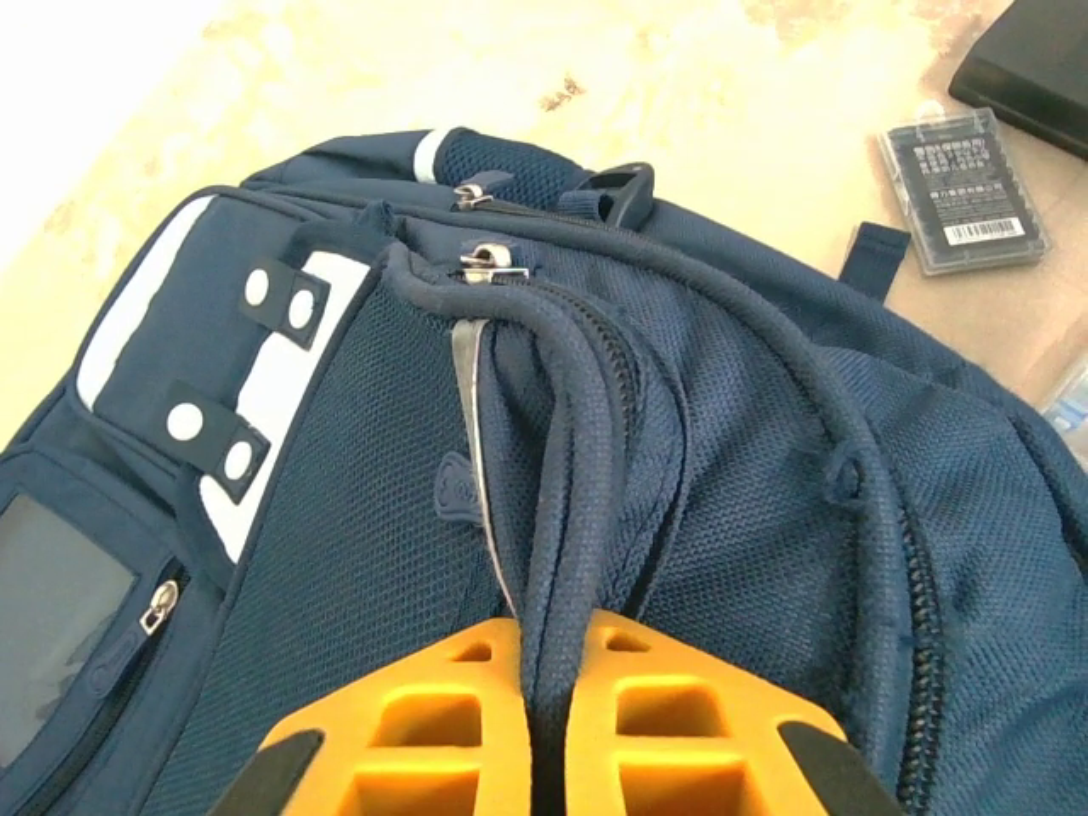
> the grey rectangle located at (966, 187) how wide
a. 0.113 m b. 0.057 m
b.
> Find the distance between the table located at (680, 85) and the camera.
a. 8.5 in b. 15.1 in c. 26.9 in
b.
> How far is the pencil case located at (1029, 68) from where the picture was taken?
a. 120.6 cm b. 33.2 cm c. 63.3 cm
b.
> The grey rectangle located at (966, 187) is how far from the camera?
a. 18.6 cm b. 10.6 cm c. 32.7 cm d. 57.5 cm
c.
